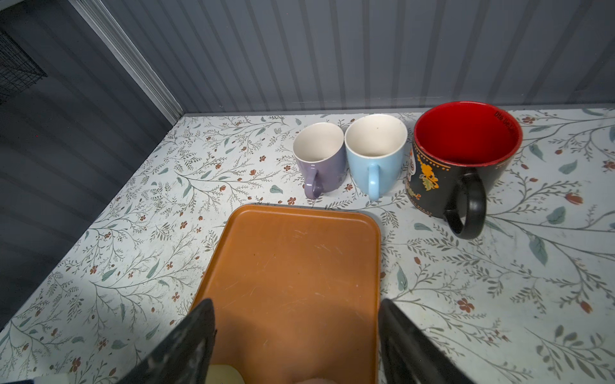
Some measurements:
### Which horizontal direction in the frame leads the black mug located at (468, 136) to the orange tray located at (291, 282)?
left

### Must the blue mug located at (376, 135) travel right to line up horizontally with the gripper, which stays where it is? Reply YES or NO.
NO

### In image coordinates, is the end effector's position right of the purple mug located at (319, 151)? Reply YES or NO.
NO

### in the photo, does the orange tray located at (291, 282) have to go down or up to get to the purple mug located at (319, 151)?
up

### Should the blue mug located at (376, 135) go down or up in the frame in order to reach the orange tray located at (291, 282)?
down

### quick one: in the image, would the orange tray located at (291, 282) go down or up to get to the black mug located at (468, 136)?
up

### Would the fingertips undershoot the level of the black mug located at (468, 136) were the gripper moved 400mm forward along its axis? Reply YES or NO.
NO

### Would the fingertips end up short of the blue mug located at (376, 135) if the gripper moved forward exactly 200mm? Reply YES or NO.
YES

